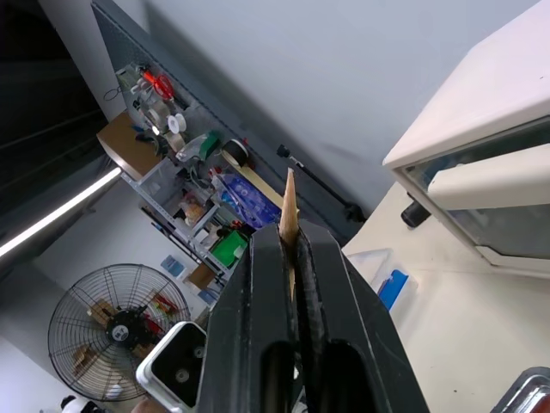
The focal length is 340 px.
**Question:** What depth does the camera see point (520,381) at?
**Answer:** I'd say 24.9 centimeters.

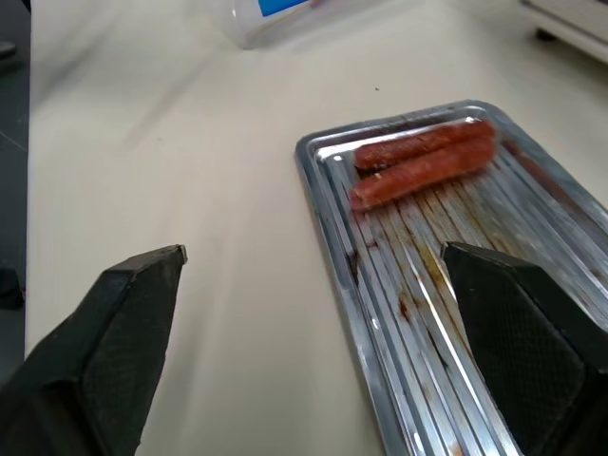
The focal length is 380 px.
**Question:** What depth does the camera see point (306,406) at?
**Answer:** I'd say 15.4 centimeters.

